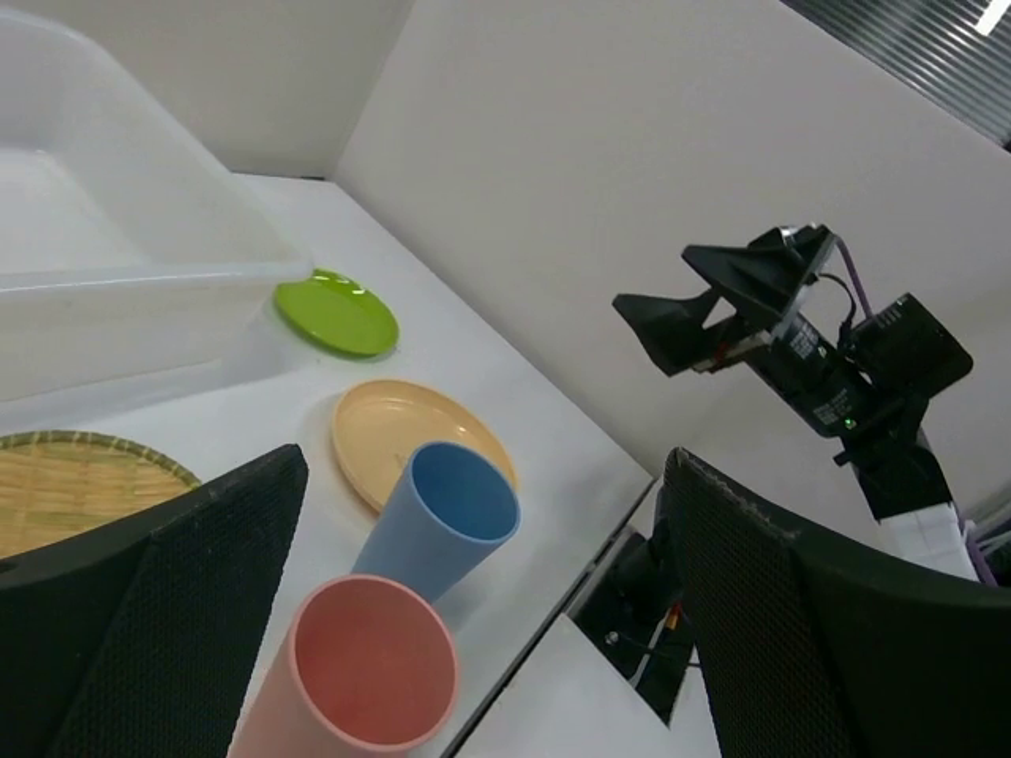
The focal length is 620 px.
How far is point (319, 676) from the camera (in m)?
0.331
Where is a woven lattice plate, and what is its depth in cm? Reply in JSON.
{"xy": [68, 482], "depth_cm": 38.8}
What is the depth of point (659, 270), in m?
0.843
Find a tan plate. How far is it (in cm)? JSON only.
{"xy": [387, 417], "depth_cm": 63.4}
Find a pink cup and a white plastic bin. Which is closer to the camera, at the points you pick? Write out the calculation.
Pink cup: at (359, 682), depth ≈ 33.9 cm
White plastic bin: at (114, 221), depth ≈ 60.7 cm
Depths: 33.9 < 60.7
Answer: pink cup
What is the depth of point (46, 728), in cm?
6.9
